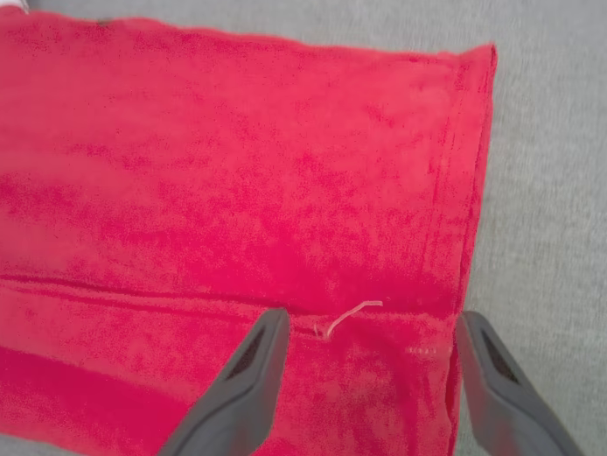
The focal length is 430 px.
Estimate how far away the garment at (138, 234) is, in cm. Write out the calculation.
Physical size ≈ 22.6 cm
Opposite edges: (88, 455), (186, 28)
Apparent size = √((186 − 88)² + (455 − 28)²) = 438 px
Depth = focal length × physical size ÷ apparent size = 430 × 22.6 ÷ 438 = 22.2 cm
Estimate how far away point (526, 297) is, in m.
0.195
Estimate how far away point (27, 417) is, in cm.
18.2
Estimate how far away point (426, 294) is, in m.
0.189
